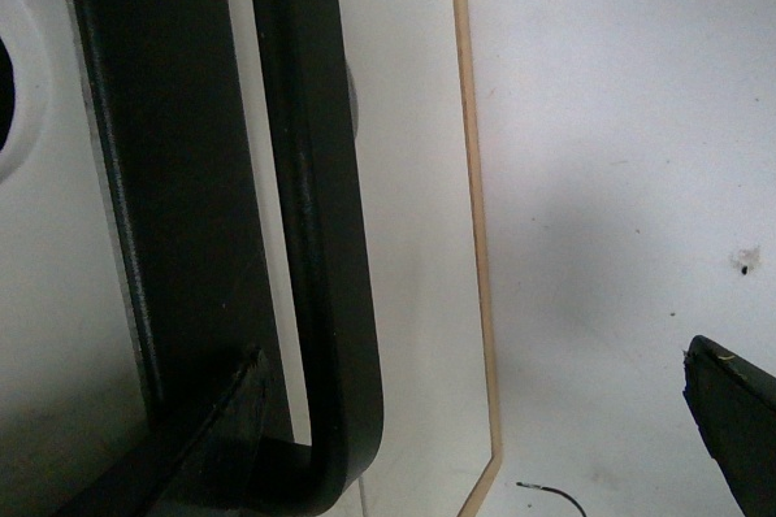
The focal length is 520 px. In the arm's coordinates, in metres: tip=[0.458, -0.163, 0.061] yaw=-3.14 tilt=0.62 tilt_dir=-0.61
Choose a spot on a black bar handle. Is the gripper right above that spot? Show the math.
Black bar handle: pixel (319, 182)
Where the gripper would land: (600, 243)
Gap right in the image ≈ -0.015 m
Gap up in the image ≈ 0.033 m
Image right, in the arm's axes = (cos(yaw), sin(yaw)) = (cos(-3.14), sin(-3.14)) = (-1.000, -0.002)
Image up, in the arm's axes = (-sin(yaw), cos(yaw)) = (0.002, -1.000)
Move = gap right × image right + gap up × image up = -0.015 × (-1.000, -0.002) + 0.033 × (0.002, -1.000) = (0.015, -0.033) m
Goal = tip + move = (0.458, -0.163) + (0.015, -0.033) = (0.473, -0.196) m
Distance to move = √(0.015² + (-0.033)²) = 0.036 m
Lined up (within 0.02 m)? 0.036 ≥ 0.02, so no
